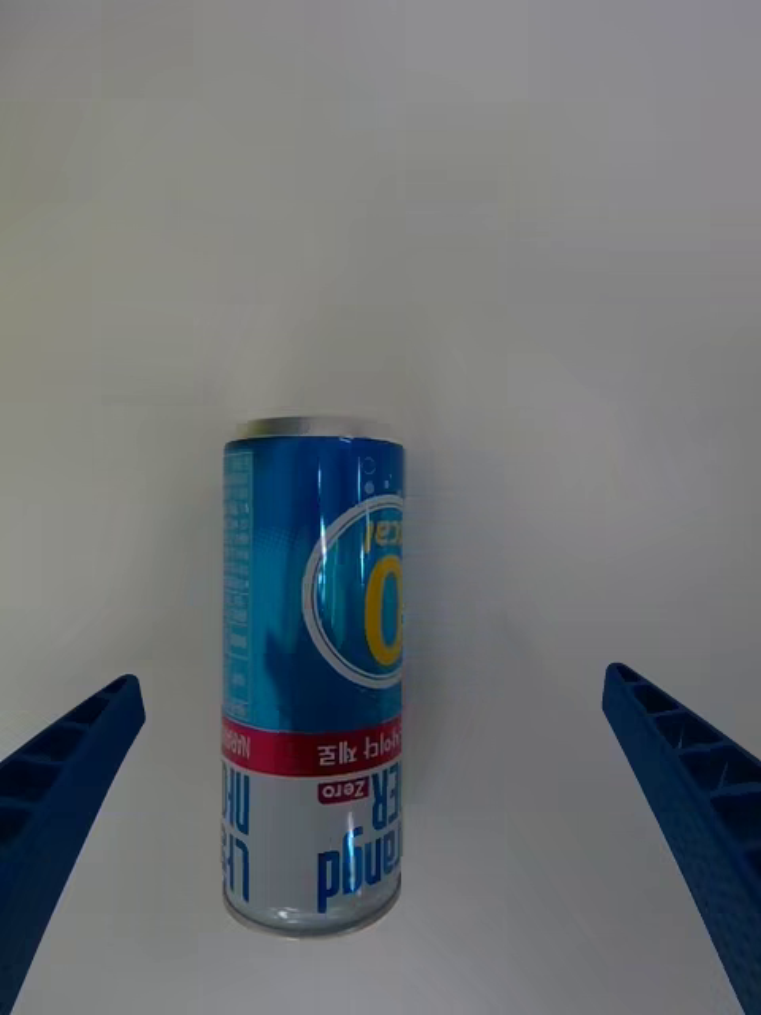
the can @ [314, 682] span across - 0.049 m
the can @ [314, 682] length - 0.132 m
